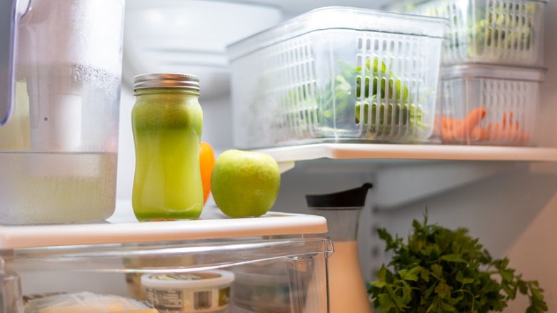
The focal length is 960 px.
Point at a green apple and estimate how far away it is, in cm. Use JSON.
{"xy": [245, 183], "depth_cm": 108.3}
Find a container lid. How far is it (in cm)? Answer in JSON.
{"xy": [340, 23], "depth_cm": 114.9}
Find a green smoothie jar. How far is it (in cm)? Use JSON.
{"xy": [167, 146], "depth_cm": 104.9}
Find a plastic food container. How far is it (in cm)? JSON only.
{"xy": [336, 78], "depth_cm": 115.1}
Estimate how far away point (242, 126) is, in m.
1.338
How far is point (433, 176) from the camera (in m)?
1.477
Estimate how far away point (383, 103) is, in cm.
116.8
